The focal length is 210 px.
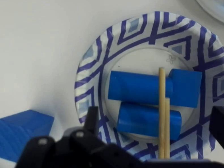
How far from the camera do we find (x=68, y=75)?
21.9 centimetres

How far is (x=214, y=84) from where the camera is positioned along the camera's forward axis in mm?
200

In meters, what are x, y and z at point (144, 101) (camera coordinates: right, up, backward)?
(0.031, -0.017, -0.198)

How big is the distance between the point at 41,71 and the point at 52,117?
4.9cm

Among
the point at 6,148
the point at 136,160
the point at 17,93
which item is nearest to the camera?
the point at 136,160

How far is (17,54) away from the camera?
218mm

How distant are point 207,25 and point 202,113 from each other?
9.3 cm

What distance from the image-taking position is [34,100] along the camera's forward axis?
0.716ft

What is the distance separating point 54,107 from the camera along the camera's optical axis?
218mm

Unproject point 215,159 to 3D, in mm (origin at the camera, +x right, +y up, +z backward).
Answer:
(113, -83, -223)

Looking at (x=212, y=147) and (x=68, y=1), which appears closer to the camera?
(x=212, y=147)

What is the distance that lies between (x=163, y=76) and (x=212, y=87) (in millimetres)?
54

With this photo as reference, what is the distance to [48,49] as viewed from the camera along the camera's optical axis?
8.60 inches

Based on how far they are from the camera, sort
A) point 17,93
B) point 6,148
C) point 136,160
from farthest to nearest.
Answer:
point 17,93, point 6,148, point 136,160

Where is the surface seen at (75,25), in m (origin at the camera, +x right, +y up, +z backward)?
(-0.038, 0.061, -0.219)

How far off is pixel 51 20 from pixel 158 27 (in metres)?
0.110

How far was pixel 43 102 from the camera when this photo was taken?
218mm

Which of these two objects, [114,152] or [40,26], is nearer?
[114,152]

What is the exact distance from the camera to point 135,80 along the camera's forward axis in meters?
0.195

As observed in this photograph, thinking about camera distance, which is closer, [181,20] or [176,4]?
[181,20]

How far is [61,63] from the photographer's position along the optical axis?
218 mm

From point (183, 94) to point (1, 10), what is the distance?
0.670ft

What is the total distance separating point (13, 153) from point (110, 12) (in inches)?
6.34
